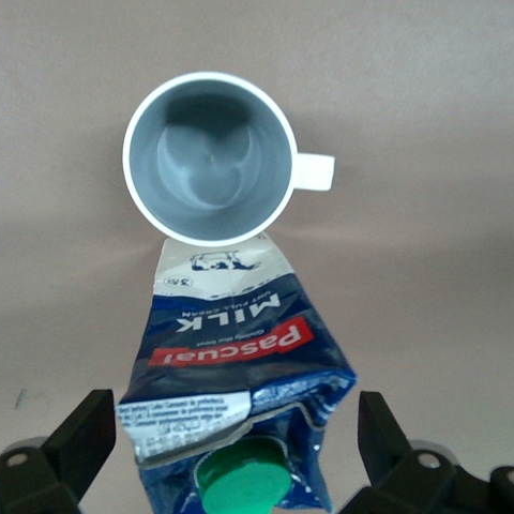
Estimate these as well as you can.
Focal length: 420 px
1. How long is a straight line from the fingertips to the milk @ (239, 365)?
Approximately 38 millimeters.
